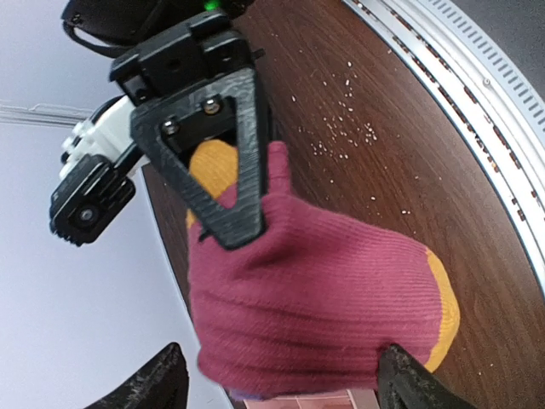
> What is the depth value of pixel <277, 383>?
About 8.2 centimeters.
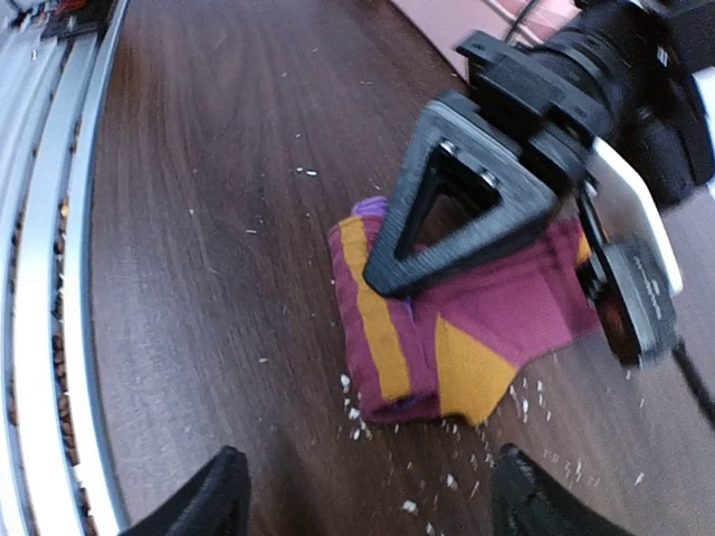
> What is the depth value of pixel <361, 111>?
About 24.9 centimeters.
